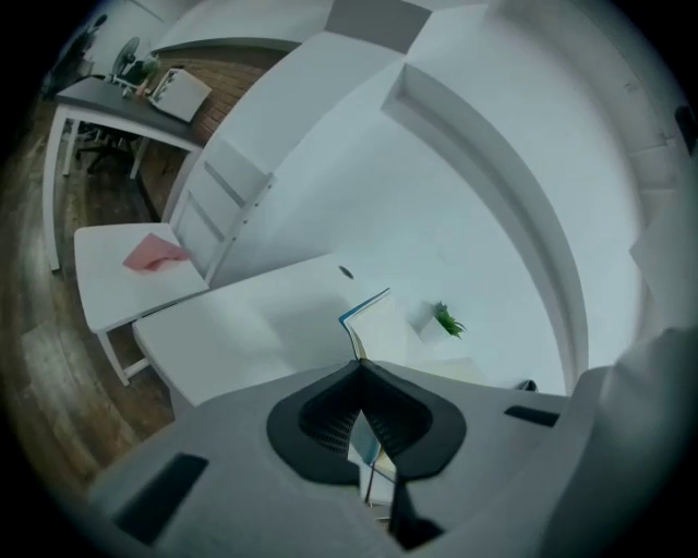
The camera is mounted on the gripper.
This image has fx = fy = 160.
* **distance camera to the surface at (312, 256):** 67.1 cm
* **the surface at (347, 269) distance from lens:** 66.5 cm
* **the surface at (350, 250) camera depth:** 64.7 cm
